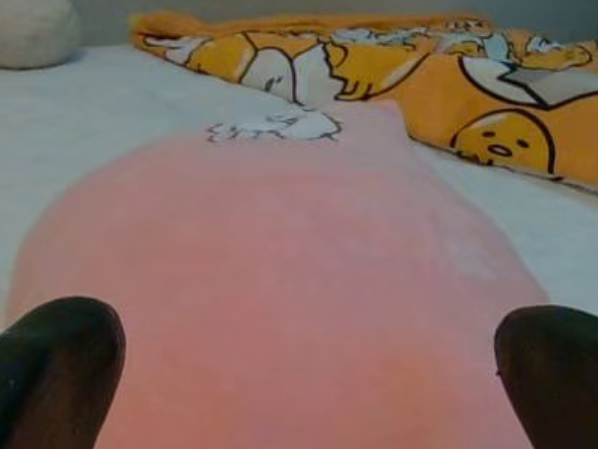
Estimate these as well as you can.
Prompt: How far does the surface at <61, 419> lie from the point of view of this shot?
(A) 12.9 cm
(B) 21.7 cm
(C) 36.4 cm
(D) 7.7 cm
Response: D

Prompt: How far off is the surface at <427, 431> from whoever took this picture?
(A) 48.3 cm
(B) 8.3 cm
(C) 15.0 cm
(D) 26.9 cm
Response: C

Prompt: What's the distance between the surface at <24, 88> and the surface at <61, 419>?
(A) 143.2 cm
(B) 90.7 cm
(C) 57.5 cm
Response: B

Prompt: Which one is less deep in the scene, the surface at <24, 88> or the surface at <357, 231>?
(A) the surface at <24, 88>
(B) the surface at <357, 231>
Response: B

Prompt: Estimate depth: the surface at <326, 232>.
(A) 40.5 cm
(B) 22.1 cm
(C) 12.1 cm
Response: B

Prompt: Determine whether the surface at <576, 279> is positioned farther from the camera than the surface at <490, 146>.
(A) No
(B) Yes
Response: A

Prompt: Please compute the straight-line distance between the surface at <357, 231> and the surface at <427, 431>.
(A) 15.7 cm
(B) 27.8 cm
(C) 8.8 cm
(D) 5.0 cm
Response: C

